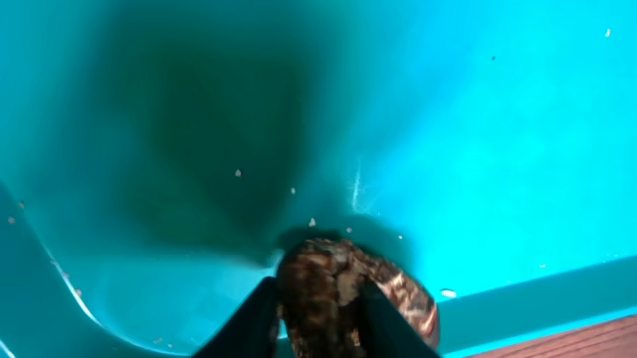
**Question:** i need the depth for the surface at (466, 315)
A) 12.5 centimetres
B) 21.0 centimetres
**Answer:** A

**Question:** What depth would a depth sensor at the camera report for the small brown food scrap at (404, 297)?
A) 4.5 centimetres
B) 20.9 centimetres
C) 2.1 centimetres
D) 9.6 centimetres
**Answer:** D

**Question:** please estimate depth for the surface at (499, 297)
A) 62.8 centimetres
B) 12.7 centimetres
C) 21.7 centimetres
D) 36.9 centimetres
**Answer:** B

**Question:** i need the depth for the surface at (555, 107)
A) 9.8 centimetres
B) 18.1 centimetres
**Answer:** A

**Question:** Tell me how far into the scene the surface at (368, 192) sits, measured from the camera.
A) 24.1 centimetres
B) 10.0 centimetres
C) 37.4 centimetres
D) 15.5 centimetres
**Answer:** B

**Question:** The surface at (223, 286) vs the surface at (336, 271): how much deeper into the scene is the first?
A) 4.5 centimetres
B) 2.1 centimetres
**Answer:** B

